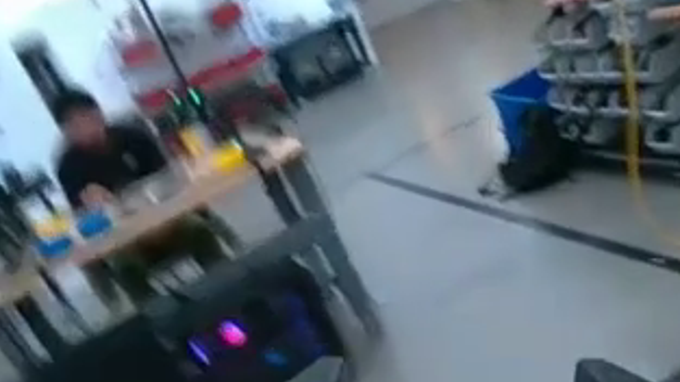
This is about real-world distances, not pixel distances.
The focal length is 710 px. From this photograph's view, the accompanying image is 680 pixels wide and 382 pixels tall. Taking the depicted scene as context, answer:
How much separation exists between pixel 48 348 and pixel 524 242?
2019 mm

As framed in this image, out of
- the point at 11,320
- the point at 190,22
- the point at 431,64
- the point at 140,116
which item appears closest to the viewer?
the point at 11,320

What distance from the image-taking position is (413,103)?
18.267 feet

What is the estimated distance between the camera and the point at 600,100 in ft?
11.051

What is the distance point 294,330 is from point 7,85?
2.270 m

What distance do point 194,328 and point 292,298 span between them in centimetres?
36.1

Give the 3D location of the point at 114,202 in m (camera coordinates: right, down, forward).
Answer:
(-0.878, 0.055, 2.856)

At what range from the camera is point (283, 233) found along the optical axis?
272.4 cm

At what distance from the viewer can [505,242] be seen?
327.7 cm

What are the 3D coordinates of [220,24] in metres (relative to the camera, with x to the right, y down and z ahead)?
(-0.788, -1.103, 4.988)

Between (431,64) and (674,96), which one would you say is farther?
(431,64)

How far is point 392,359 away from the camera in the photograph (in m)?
2.689

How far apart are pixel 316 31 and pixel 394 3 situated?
727 millimetres

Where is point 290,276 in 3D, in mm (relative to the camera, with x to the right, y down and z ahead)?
(-176, 316, 2567)

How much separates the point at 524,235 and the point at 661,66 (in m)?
0.945

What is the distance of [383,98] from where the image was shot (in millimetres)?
5593

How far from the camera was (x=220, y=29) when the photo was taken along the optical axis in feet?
16.354

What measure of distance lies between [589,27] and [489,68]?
237.5 cm

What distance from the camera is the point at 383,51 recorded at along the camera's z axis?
5.575 m

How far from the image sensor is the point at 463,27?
573.5 centimetres

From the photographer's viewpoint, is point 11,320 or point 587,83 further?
point 587,83

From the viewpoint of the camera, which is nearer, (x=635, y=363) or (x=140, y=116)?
(x=635, y=363)

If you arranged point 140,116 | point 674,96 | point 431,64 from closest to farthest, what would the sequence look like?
point 674,96, point 140,116, point 431,64
